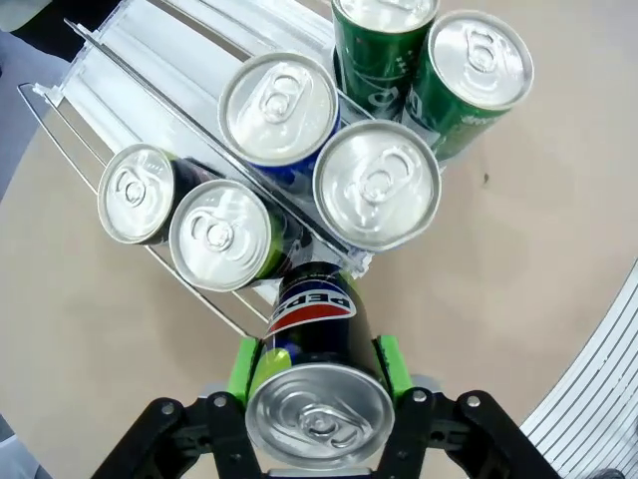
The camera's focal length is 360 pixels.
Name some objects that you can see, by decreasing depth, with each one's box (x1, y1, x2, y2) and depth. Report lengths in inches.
1. white wire can rack: [18, 0, 372, 336], 11.4 in
2. green soda can: [169, 180, 311, 292], 6.3 in
3. green soda can: [332, 0, 439, 120], 5.8 in
4. blue soda can: [218, 53, 340, 197], 5.6 in
5. green soda can: [402, 11, 534, 162], 5.4 in

